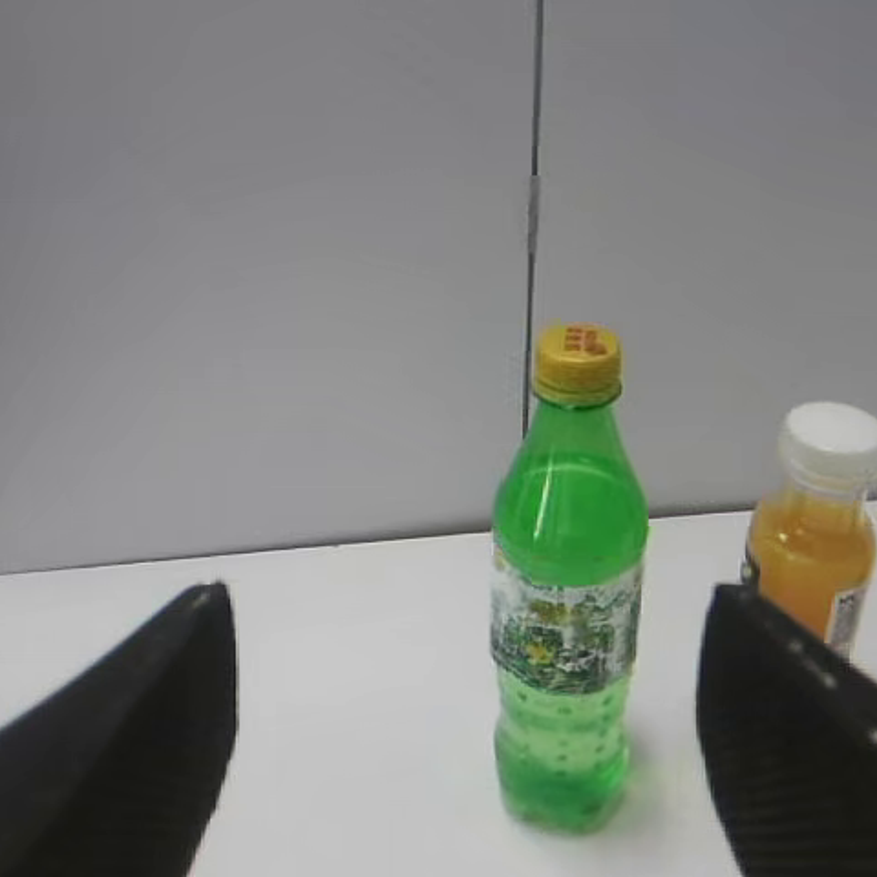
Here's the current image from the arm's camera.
> Could you tell me the width of the green soda bottle located at (570, 602)? Roughly is fine.
59 millimetres
> Give me the direct distance from the orange juice bottle located at (813, 528) to the green soda bottle located at (570, 602). Roughly is fine.
116 millimetres
